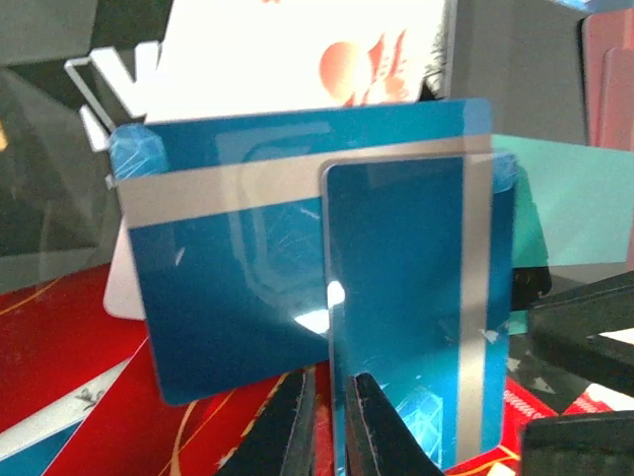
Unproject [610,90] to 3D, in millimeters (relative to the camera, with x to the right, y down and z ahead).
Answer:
(87, -44, 127)

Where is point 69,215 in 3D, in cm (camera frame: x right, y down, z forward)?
(-4.2, -0.4, 7.5)

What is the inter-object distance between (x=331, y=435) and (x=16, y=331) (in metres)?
0.068

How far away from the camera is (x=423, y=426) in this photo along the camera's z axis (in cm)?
11.2

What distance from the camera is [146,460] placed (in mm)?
86

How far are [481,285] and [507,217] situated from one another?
0.062 ft

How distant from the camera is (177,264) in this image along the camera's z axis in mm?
82

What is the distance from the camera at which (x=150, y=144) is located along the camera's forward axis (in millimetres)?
77

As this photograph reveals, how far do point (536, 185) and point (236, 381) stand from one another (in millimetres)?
92

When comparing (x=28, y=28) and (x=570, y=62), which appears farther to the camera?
(x=570, y=62)

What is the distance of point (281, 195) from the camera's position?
0.088 meters

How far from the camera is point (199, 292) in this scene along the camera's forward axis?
0.084 metres

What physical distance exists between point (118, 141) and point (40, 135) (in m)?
0.012

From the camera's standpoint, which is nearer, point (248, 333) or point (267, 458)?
point (267, 458)

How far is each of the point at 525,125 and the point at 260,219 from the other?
0.076m

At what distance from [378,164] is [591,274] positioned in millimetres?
87

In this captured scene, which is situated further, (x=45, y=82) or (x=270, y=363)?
(x=270, y=363)

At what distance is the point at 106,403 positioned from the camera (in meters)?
0.082

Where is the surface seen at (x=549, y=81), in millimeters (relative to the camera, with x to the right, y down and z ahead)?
(63, -42, 116)

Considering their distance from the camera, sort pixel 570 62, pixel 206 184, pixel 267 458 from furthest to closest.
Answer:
pixel 570 62 > pixel 206 184 > pixel 267 458

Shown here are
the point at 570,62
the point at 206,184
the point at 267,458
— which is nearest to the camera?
the point at 267,458

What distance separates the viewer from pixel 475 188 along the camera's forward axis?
0.349 ft

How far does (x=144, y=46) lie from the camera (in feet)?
0.247
